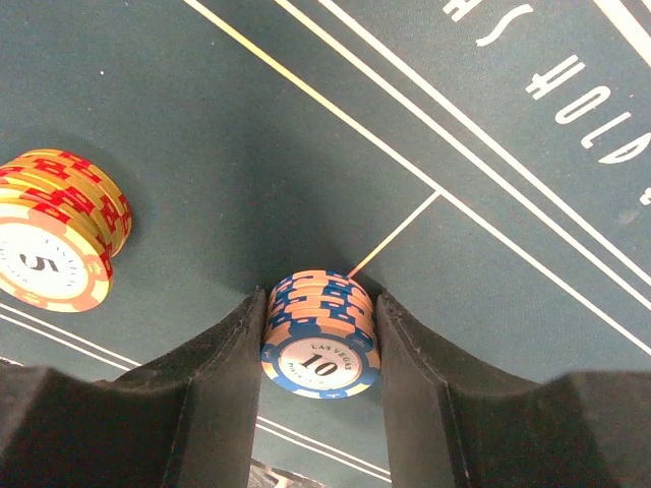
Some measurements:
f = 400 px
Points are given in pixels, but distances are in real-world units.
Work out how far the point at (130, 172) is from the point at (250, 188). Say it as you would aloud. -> four centimetres
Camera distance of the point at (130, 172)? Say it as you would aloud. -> twelve centimetres
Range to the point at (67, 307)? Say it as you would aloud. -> twelve centimetres
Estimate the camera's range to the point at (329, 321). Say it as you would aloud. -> thirteen centimetres
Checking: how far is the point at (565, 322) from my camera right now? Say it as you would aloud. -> fifteen centimetres
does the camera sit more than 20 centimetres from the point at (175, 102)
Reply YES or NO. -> NO
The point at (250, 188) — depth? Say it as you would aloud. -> twelve centimetres
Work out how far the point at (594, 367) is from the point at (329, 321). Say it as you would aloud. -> twelve centimetres
